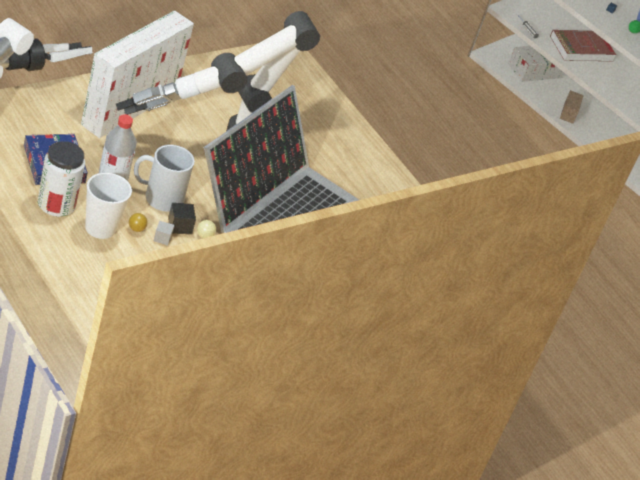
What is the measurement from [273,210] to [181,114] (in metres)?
0.355

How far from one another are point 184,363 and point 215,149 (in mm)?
707

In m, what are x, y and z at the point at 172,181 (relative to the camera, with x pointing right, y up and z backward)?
(-0.308, 0.122, -3.517)

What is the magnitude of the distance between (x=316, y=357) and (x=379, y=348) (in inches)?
6.30

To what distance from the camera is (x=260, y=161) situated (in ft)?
11.892

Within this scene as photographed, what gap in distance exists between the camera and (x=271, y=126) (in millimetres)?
3640

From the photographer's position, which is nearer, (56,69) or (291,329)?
(291,329)

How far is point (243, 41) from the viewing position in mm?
5117

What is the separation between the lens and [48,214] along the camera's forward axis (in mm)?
3480

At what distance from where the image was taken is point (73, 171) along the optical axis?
3401 millimetres

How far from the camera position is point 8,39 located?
11.357 feet

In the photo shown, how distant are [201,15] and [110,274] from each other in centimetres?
264.6

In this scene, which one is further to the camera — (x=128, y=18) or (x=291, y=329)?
(x=128, y=18)

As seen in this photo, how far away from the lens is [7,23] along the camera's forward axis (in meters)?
3.470

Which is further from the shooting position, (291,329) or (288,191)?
(288,191)

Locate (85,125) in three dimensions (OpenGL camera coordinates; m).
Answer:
(-0.515, 0.252, -3.700)

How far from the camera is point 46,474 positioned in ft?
9.683
